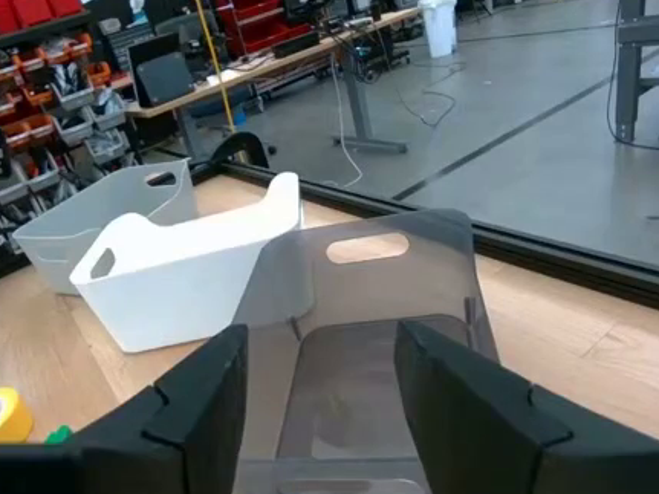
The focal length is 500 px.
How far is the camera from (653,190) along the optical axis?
2.120 meters

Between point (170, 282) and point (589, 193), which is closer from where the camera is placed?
point (170, 282)

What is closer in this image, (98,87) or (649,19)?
(98,87)

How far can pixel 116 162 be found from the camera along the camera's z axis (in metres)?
2.267

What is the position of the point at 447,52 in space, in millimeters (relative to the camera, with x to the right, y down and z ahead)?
(1156, -1941, 5147)

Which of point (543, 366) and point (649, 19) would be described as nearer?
point (543, 366)

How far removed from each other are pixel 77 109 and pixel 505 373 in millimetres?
2366

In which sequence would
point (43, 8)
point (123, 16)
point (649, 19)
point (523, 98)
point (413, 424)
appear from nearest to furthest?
point (413, 424), point (43, 8), point (649, 19), point (523, 98), point (123, 16)

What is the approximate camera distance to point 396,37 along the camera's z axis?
5195mm

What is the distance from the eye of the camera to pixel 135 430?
5.8 centimetres

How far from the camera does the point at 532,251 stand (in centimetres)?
38.9

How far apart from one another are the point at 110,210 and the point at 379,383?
1.573ft

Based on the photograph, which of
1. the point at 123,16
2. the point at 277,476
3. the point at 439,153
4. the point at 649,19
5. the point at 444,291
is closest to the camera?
the point at 277,476

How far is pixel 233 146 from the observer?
80.7 cm

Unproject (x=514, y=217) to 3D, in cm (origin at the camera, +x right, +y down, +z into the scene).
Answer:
(76.7, -12.1, 218.2)

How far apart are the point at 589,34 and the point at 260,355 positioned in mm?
5101

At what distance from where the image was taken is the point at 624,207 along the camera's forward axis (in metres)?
2.057

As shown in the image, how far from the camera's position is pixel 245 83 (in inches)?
94.66

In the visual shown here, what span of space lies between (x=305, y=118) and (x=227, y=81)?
2.207 metres

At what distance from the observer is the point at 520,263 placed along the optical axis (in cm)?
39.8

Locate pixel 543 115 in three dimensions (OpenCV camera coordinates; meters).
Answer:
(1.265, -0.785, 3.130)

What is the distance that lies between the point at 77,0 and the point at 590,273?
2.339 m

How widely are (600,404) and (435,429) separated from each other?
232 millimetres
